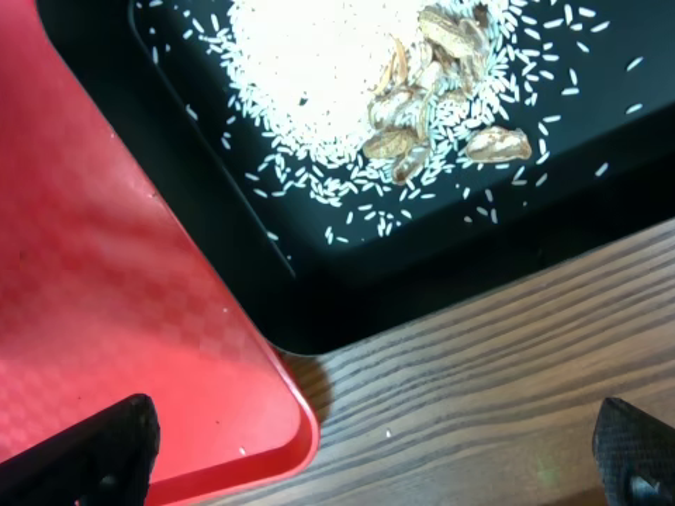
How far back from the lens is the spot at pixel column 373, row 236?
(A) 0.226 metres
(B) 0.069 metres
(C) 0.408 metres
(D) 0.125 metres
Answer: (A) 0.226 metres
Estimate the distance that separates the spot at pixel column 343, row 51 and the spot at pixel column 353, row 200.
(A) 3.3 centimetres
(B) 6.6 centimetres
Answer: (B) 6.6 centimetres
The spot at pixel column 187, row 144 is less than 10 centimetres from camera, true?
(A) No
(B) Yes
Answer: (A) No
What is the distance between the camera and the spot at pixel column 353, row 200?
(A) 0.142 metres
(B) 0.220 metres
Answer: (B) 0.220 metres
